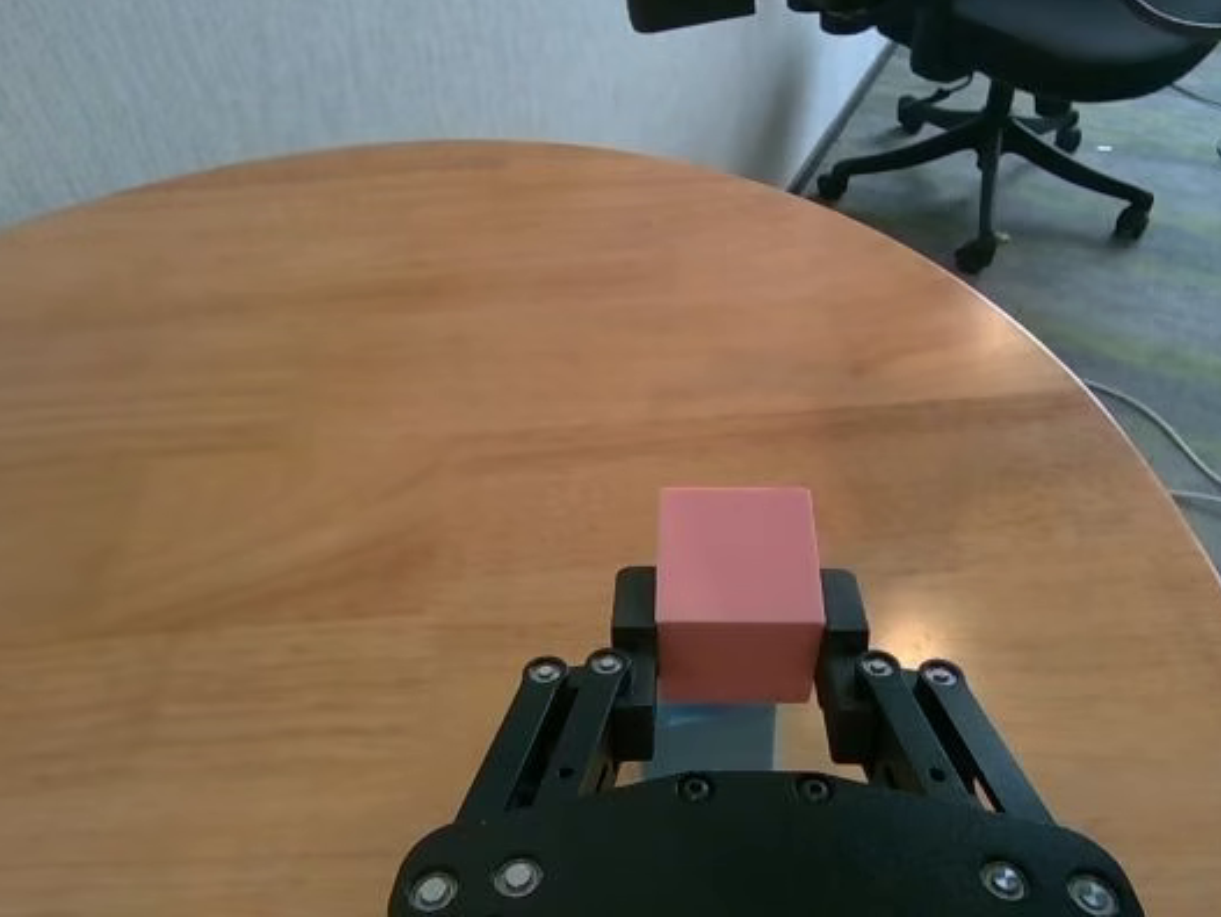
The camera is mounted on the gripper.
Operator: Looking at the pink block, how wide is it, in inches? Round it. Return JSON.
Robot: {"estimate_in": 1}
